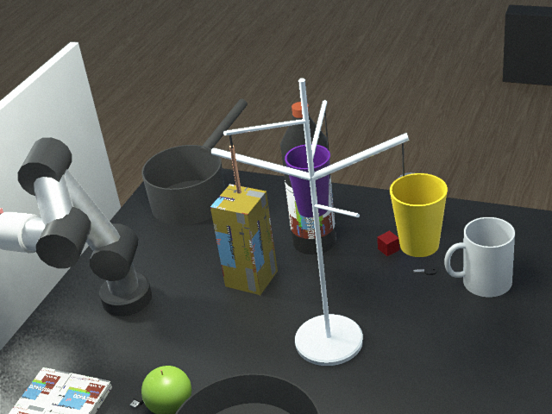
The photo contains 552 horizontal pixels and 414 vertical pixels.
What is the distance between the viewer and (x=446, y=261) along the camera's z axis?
162.6 centimetres

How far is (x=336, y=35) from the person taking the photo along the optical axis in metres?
4.465

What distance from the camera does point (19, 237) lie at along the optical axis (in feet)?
5.025

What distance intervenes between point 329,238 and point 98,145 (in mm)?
685

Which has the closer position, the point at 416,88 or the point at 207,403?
the point at 207,403

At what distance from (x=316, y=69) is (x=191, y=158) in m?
2.288

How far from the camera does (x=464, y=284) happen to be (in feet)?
5.467

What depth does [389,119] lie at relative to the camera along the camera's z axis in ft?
12.376

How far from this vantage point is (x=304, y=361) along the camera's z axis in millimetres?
1556

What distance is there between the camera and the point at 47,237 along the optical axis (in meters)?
1.475

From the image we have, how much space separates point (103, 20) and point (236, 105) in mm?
3099

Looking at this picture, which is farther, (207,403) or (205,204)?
(205,204)

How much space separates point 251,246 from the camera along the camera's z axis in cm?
163.9

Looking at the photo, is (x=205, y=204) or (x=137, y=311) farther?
(x=205, y=204)

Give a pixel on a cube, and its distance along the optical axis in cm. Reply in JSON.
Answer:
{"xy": [388, 243], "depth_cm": 174.3}

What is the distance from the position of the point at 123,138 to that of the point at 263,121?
0.602 metres

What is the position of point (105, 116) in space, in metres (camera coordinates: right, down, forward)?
(-0.761, -0.403, 4.056)

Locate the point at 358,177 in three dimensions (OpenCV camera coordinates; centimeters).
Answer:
(31.3, -11.3, 345.6)
